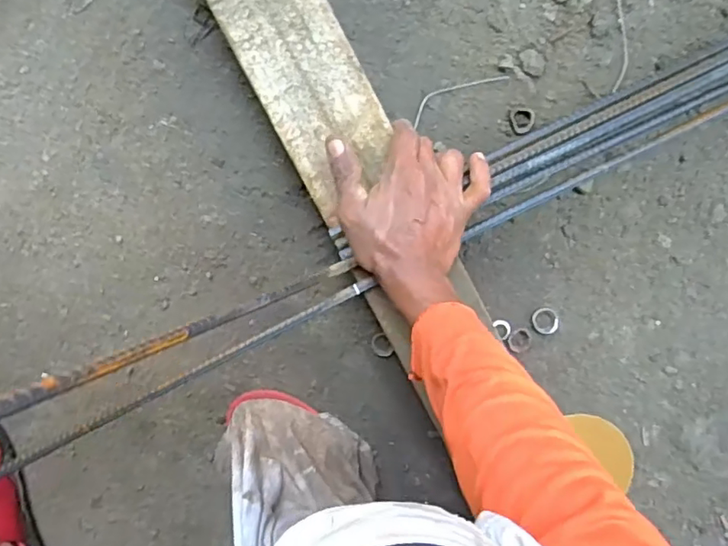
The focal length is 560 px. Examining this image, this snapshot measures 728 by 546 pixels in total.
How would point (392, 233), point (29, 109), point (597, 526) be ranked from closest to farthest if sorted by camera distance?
point (597, 526) → point (392, 233) → point (29, 109)

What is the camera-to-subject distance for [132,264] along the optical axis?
55.7 cm

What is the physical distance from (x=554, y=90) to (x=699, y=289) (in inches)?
10.12

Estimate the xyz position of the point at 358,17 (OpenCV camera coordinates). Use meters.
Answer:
(-0.006, -0.250, 0.553)

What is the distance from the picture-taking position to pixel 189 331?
327 millimetres

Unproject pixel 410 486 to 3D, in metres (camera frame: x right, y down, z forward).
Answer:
(0.050, 0.229, 0.605)

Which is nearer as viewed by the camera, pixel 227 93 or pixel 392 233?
pixel 392 233

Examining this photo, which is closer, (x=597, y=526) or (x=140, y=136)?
(x=597, y=526)

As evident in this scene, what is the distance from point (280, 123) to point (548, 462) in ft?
1.154

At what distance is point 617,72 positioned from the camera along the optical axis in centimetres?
58.5

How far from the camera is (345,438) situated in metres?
0.557

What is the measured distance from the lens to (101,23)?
53.2 cm

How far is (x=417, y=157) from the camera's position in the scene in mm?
485

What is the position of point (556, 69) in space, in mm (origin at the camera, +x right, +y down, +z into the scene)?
(197, -209, 577)

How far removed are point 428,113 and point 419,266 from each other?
0.189m

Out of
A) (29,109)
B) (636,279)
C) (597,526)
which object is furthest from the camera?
(636,279)

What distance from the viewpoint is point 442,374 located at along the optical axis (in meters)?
0.389

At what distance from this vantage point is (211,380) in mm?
572

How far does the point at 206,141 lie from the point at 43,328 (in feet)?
0.809

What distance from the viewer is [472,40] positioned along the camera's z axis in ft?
1.868

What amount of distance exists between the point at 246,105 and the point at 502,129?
0.845 ft

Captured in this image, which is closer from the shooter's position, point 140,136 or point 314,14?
point 314,14
